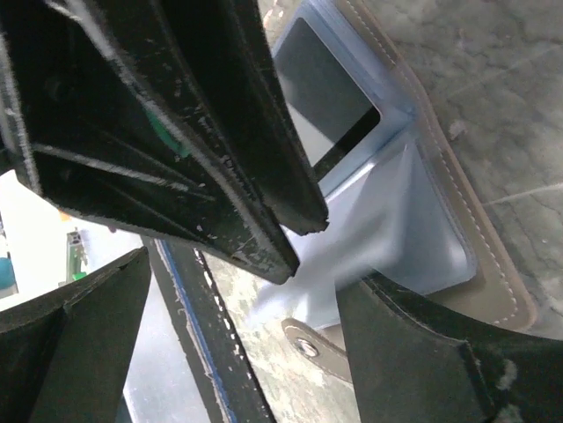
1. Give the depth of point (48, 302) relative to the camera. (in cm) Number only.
8.6
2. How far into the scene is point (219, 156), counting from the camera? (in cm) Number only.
9.4
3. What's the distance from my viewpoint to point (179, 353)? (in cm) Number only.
40.6
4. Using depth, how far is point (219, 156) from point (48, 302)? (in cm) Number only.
5.4
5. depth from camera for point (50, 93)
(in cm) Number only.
9.0
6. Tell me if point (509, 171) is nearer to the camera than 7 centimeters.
No.
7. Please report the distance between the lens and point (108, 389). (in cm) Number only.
10.4
